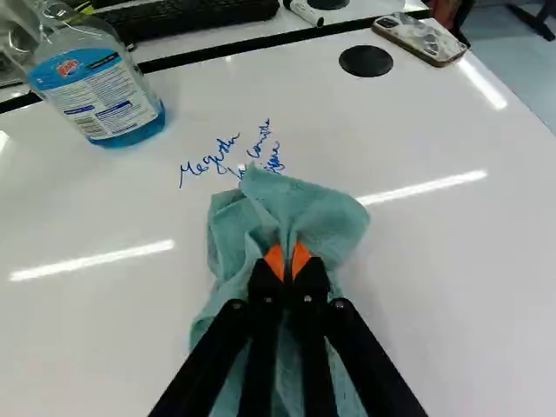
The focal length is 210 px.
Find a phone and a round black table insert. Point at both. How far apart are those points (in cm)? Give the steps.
Phone: pixel (420, 39), depth ≈ 35.4 cm
Round black table insert: pixel (367, 62), depth ≈ 35.0 cm
Gap across the image ≈ 10.8 cm
Depth gap = 35.4 - 35.0 = 0.4 cm
Total distance = √(gap across the image² + depth gap²) = √(10.8² + 0.4²) = 10.8 cm
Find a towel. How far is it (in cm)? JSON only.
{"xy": [304, 208], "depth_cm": 17.6}
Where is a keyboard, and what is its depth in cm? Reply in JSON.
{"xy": [190, 18], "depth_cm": 39.1}
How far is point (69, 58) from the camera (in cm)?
19.8
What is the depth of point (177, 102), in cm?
33.2
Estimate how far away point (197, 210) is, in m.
0.251
